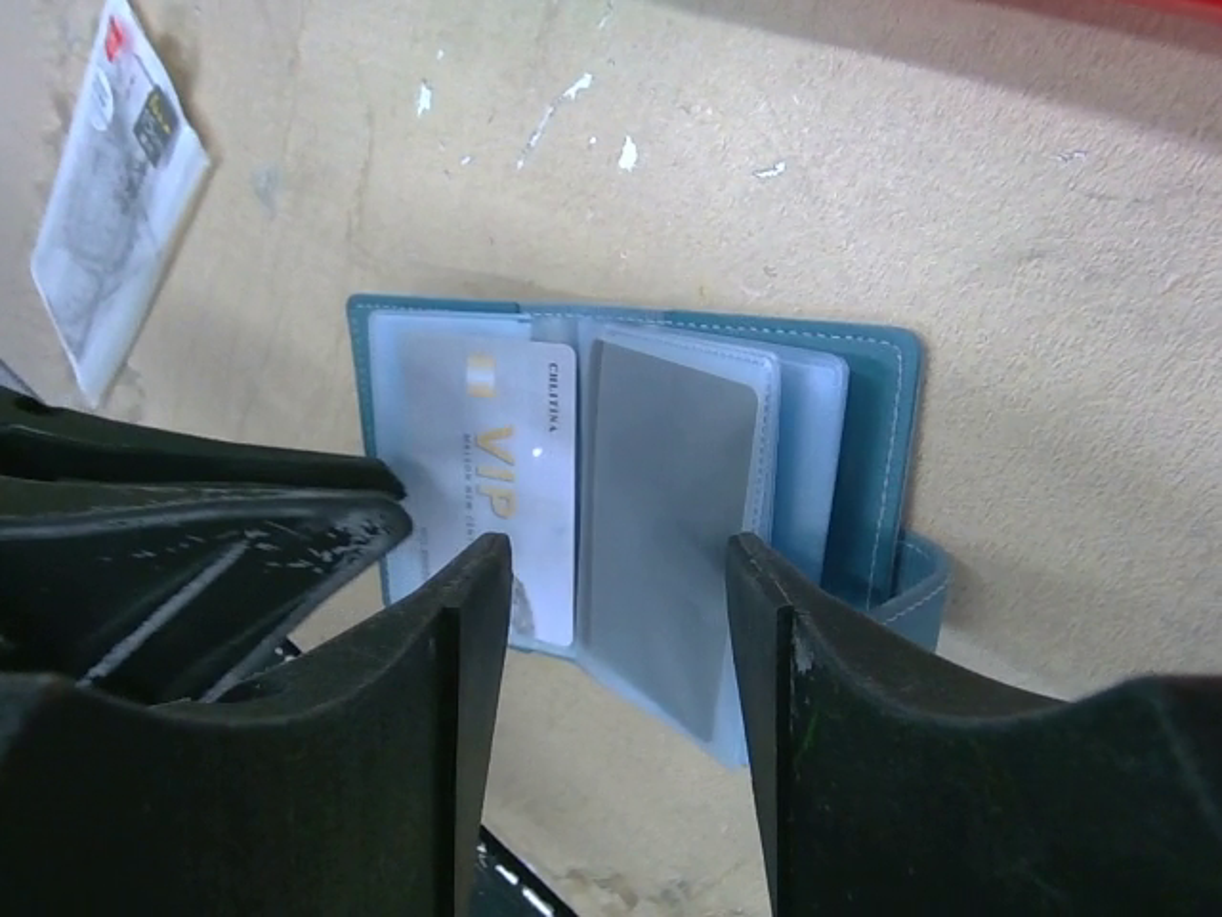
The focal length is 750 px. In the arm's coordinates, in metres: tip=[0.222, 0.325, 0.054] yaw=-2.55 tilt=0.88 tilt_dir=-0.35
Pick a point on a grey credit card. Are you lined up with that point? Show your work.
Grey credit card: pixel (669, 472)
Where the gripper would land if it went straight down: (681, 519)
Error right in the picture ≈ -0.004 m
Error up in the picture ≈ 0.010 m
Picture right, in the arm's axes = (cos(yaw), sin(yaw)) = (cos(-2.55), sin(-2.55)) = (-0.830, -0.558)
Picture up, in the arm's axes = (-sin(yaw), cos(yaw)) = (0.558, -0.830)
Move = error right * picture right + error up * picture up = -0.004 * (-0.830, -0.558) + 0.010 * (0.558, -0.830) = (0.009, -0.006) m
Target = tip + move = (0.222, 0.325) + (0.009, -0.006) = (0.231, 0.319) m
Distance to move = sqrt(0.009^2 + (-0.006)^2) = 0.011 m
Lined up (within 0.02 m)? 0.011 < 0.02, so yes
